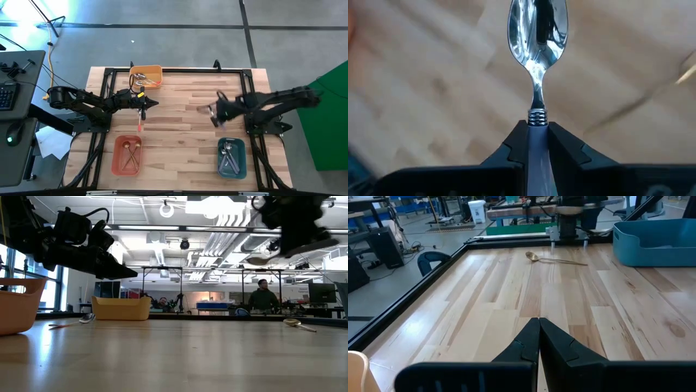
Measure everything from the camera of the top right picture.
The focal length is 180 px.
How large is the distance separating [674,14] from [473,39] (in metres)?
0.262

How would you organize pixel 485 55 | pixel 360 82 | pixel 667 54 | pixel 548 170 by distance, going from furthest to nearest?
pixel 360 82
pixel 485 55
pixel 667 54
pixel 548 170

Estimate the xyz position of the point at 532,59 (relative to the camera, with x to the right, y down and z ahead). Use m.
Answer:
(0.004, -0.023, 0.104)

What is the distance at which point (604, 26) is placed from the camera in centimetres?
22.2

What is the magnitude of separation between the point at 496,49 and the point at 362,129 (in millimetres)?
340

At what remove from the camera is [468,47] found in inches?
10.93

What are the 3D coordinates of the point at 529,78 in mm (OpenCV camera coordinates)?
(7, -29, 254)

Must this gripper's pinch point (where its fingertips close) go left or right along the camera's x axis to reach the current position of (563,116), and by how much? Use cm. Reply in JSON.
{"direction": "right", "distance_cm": 4.4}

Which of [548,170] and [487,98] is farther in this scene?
[487,98]

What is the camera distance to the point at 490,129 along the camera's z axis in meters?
0.279

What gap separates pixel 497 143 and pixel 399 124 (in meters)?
0.207

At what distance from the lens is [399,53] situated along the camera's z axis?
1.043 ft

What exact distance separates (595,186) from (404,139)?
0.381m

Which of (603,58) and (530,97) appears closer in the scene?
(603,58)

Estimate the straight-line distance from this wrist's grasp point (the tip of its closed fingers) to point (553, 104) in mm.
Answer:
143

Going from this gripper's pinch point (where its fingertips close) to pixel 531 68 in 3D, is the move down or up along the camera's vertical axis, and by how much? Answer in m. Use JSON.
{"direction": "up", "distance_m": 0.036}

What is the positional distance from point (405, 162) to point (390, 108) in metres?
0.108

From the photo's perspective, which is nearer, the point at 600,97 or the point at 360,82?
the point at 600,97

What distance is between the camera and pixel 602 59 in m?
0.226

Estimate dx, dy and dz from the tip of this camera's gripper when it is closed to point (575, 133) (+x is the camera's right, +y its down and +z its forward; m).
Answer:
(0.059, 0.031, 0.135)

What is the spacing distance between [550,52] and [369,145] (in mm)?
443

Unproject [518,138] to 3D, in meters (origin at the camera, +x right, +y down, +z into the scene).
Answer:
(-0.003, 0.018, 0.078)

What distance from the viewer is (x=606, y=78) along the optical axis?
227 millimetres

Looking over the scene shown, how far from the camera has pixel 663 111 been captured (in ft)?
0.696

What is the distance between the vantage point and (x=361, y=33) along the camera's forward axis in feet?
1.109

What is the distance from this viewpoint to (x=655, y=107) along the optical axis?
0.702 feet

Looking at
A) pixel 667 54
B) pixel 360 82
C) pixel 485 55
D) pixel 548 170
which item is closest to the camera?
pixel 548 170
